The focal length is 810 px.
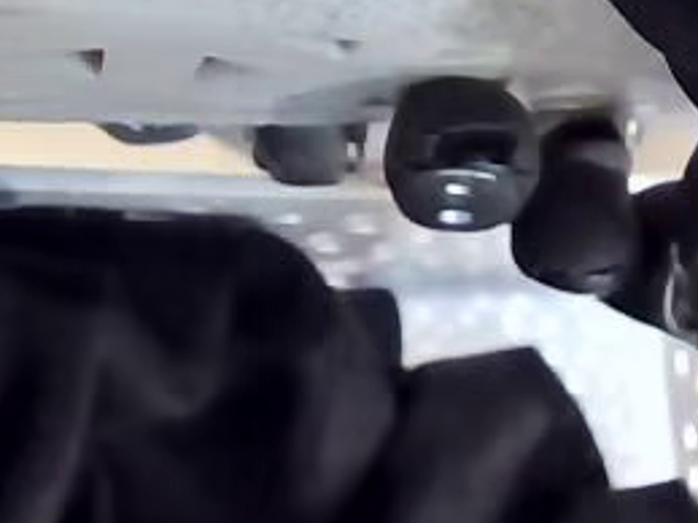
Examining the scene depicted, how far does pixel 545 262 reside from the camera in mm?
122

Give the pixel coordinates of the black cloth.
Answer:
[84, 475]

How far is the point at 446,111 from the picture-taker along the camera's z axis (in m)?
0.100

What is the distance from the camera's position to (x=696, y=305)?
0.104 m

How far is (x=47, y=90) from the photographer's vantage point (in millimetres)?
93

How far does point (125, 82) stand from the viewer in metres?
0.091

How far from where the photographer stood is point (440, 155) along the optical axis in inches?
3.98
